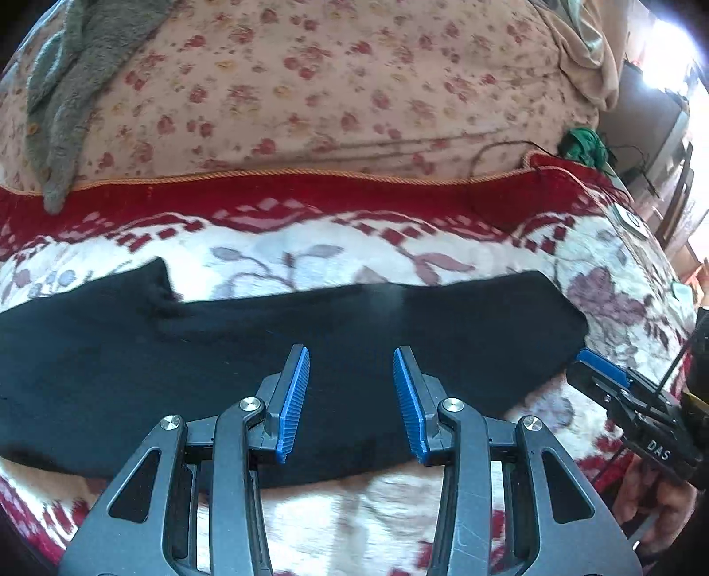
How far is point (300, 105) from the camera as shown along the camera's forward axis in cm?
30.4

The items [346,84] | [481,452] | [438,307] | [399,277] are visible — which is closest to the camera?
[481,452]

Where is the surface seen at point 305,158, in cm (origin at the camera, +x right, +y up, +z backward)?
(-6.2, 17.9, -33.6)

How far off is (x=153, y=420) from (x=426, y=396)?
0.144 m

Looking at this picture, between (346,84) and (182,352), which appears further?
(346,84)

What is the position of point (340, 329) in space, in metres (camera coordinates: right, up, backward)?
(-0.007, -0.026, -0.175)

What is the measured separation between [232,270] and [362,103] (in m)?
0.292

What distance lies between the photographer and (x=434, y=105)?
0.346m

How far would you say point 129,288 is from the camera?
16.3 centimetres

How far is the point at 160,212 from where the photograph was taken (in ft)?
0.865

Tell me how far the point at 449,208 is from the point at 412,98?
0.611ft

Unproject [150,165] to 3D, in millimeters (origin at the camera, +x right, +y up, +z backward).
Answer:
(-286, 178, -281)

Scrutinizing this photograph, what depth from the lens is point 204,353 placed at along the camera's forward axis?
5.83 inches

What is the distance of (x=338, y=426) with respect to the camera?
0.446ft

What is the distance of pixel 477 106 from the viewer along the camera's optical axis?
36.0 centimetres

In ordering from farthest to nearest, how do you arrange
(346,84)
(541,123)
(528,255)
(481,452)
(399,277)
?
1. (541,123)
2. (528,255)
3. (346,84)
4. (399,277)
5. (481,452)

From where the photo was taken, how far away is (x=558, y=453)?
5.0 cm

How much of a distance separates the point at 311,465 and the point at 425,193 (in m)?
0.384

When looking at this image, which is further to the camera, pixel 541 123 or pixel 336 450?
pixel 541 123

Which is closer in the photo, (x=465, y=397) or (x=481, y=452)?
(x=481, y=452)

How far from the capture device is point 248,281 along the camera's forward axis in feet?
0.705

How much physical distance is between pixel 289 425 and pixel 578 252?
439mm

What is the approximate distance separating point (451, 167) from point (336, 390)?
0.394 metres
